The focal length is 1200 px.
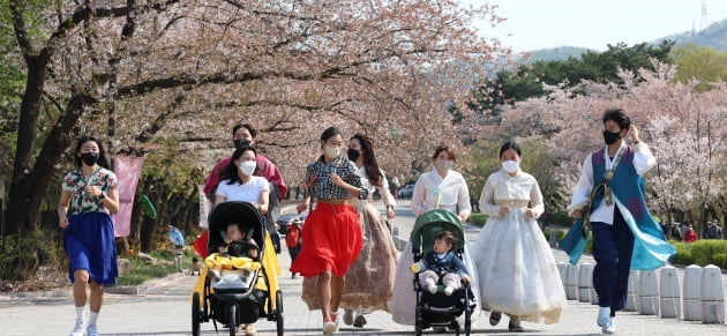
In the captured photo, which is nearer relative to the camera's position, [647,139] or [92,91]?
[92,91]

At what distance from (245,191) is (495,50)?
1577cm

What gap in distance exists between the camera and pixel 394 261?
12.8m

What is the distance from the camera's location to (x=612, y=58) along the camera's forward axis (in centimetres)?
7756

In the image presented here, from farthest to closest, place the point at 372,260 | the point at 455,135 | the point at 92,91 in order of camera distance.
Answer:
the point at 455,135 → the point at 92,91 → the point at 372,260

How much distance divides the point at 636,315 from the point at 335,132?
266 inches

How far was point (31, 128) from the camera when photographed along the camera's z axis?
2172 cm

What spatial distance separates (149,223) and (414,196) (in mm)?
30643

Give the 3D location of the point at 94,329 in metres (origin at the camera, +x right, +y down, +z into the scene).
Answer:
(-2.43, 1.46, 10.80)

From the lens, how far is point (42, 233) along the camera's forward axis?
21.5m

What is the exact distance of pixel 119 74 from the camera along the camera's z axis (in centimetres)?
2319

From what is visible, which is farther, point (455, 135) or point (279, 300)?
point (455, 135)

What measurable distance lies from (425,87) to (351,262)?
45.0 feet

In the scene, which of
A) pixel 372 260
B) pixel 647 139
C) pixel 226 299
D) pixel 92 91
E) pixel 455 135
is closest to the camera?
pixel 226 299

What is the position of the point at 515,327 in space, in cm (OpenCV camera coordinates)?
(152, 159, 1196)

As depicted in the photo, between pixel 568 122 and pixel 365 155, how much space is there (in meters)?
61.1

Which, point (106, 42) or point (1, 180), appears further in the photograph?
point (1, 180)

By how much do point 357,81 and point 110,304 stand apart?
7602mm

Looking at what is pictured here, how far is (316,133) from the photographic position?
33.5 metres

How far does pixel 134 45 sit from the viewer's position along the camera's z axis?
72.4 feet

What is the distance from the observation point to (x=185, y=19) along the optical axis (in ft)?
81.7

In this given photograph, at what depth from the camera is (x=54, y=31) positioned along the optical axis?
72.2ft

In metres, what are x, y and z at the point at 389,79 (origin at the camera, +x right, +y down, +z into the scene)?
(0.53, -1.80, 24.27)
